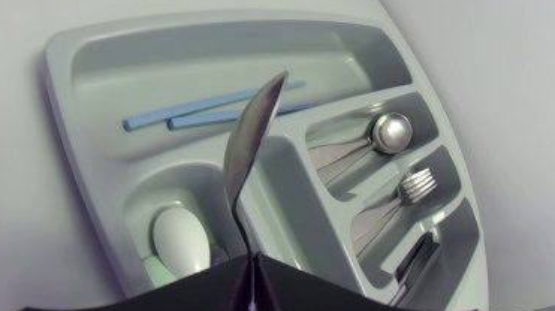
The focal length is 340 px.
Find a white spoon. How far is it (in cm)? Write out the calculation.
Location: (178, 238)
Endpoints: (154, 249), (205, 232)
Apparent size = √((205 - 154)² + (249 - 232)²) = 54 px
Real size ≈ 2.9 cm
Depth = focal length × real size / apparent size = 340 × 2.9 / 54 = 18.3 cm
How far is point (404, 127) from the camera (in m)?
0.35
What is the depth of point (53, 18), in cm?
17.8
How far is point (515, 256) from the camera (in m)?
0.57
